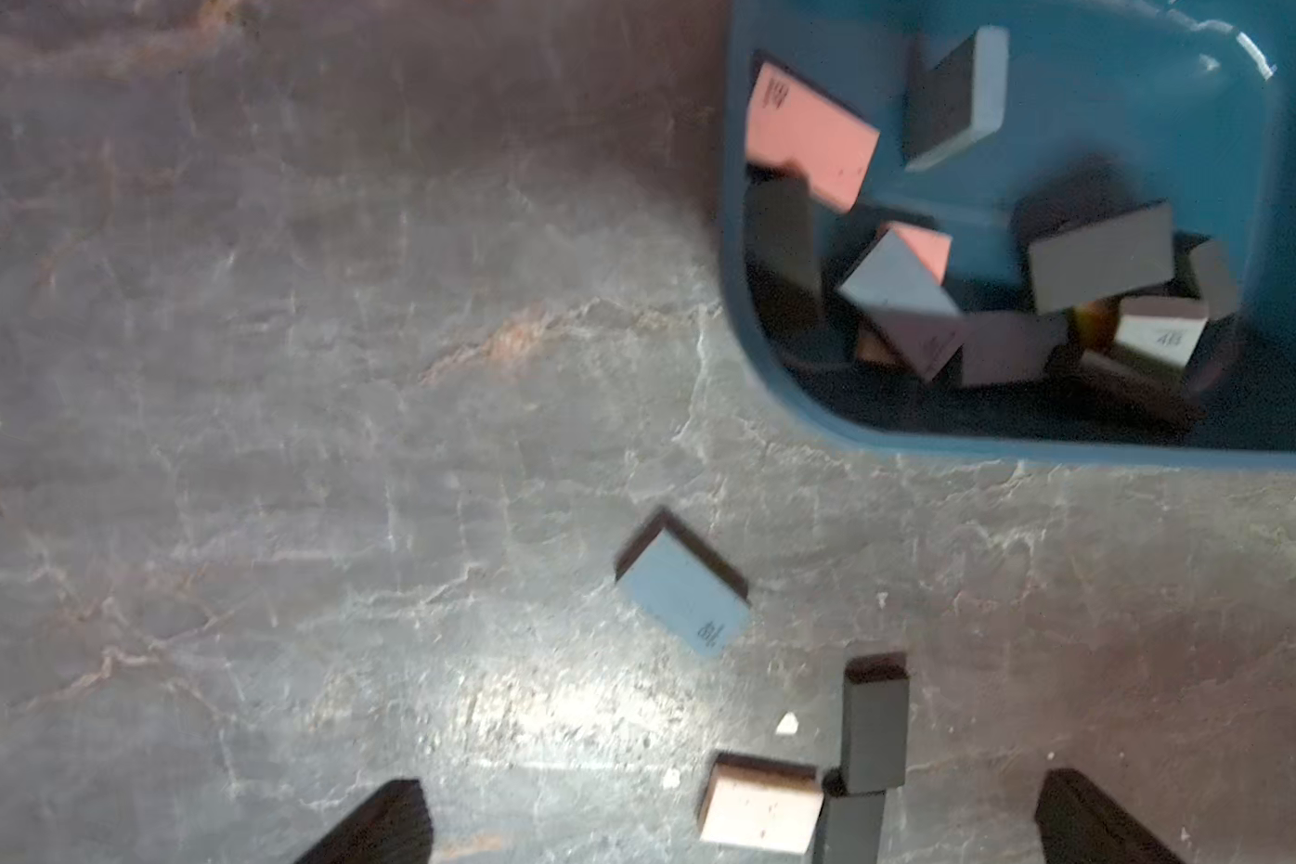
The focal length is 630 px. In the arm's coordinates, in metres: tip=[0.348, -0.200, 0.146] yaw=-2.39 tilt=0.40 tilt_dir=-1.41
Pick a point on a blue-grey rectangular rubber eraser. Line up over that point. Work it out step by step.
Blue-grey rectangular rubber eraser: pixel (667, 582)
Spot straight below the gripper: (650, 558)
Gap right in the picture ≈ 0.006 m
Gap up in the picture ≈ -0.008 m
Picture right, in the arm's axes = (cos(yaw), sin(yaw)) = (cos(-2.39), sin(-2.39)) = (-0.731, -0.683)
Picture up, in the arm's axes = (-sin(yaw), cos(yaw)) = (0.683, -0.731)
Move = gap right × picture right + gap up × picture up = 0.006 × (-0.731, -0.683) + (-0.008) × (0.683, -0.731) = (-0.010, 0.002) m
Target = tip + move = (0.348, -0.200) + (-0.010, 0.002) = (0.338, -0.198) m
Distance to move = √((-0.010)² + 0.002²) = 0.010 m
Lined up before moving (within 0.02 m)? 0.010 < 0.02, so yes
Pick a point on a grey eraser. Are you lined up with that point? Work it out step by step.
Grey eraser: pixel (958, 91)
Spot straight below the gripper: (650, 558)
Gap right in the picture ≈ 0.090 m
Gap up in the picture ≈ 0.135 m
Picture right, in the arm's axes = (cos(yaw), sin(yaw)) = (cos(-2.39), sin(-2.39)) = (-0.731, -0.683)
Picture up, in the arm's axes = (-sin(yaw), cos(yaw)) = (0.683, -0.731)
Move = gap right × picture right + gap up × picture up = 0.090 × (-0.731, -0.683) + 0.135 × (0.683, -0.731) = (0.026, -0.160) m
Target = tip + move = (0.348, -0.200) + (0.026, -0.160) = (0.374, -0.360) m
Distance to move = √(0.026² + (-0.160)²) = 0.162 m
Lined up (within 0.02 m)? 0.162 ≥ 0.02, so no
